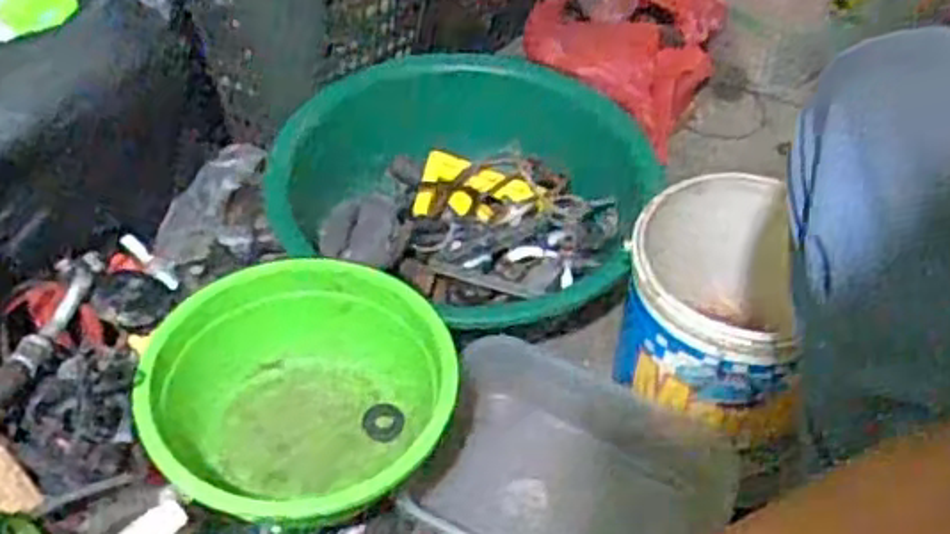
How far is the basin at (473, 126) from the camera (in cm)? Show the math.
Edges: (262, 181), (666, 181)
Physical size ≈ 39.5 cm
Apparent size = 666 − 262 = 404 px
Focal length ≈ 1000 px
Distance = focal length × physical size ÷ apparent size = 1000 × 39.5 ÷ 404 = 97.8 cm
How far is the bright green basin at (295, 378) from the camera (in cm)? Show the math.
Edges: (132, 394), (458, 394)
Physical size ≈ 24.6 cm
Apparent size = 458 − 132 = 326 px
Distance = focal length × physical size ÷ apparent size = 1000 × 24.6 ÷ 326 = 75.5 cm
